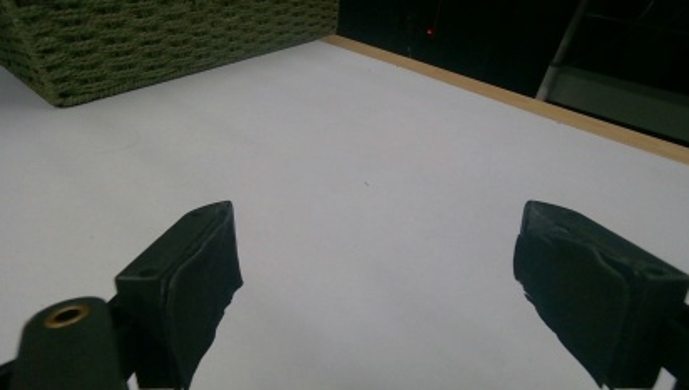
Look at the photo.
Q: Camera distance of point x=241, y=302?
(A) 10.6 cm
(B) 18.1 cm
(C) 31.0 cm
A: B
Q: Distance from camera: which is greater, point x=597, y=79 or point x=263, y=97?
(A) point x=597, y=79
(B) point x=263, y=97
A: A
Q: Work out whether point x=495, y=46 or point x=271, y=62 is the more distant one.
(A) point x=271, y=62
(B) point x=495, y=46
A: B
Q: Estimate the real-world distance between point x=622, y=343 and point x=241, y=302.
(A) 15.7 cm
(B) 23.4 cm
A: A
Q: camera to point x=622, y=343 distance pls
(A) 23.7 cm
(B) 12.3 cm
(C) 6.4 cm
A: C
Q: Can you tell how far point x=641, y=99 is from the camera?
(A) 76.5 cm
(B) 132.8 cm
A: B
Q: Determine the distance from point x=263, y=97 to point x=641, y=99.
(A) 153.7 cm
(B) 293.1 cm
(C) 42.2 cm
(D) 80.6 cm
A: A
